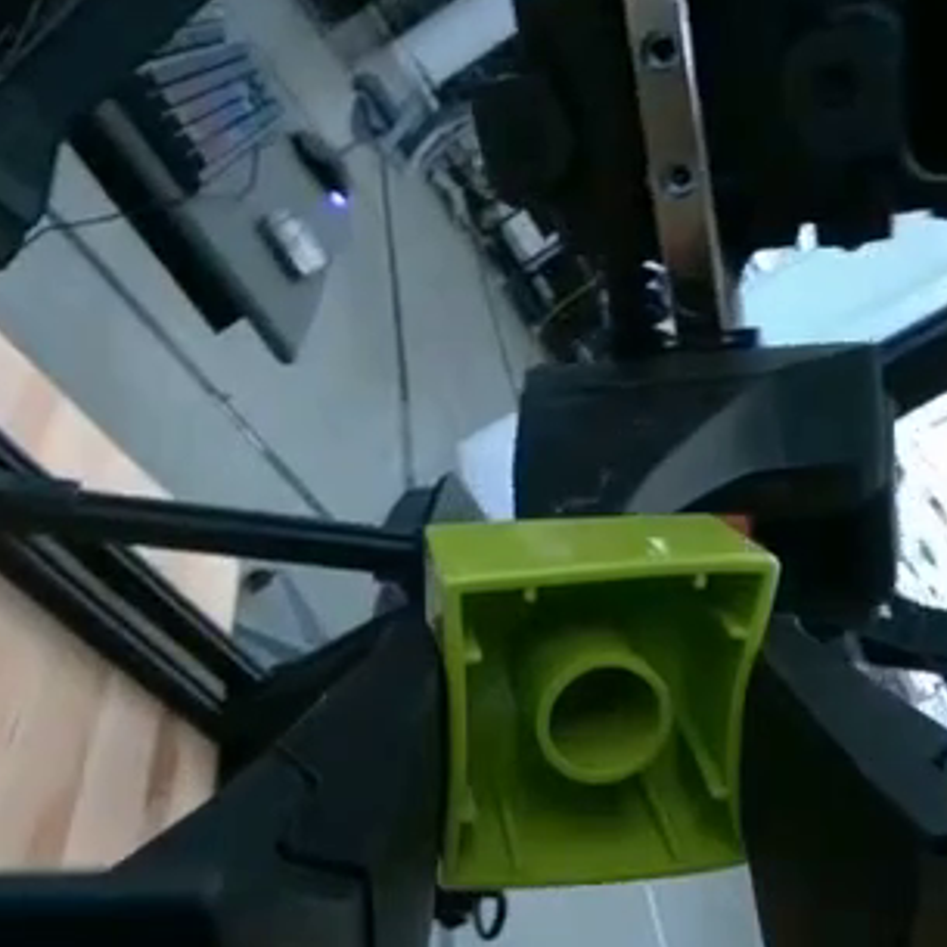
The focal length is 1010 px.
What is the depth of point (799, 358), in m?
0.154
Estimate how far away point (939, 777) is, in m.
0.069
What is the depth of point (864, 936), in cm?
6.5
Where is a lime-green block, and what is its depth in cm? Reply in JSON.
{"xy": [600, 697], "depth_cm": 10.0}
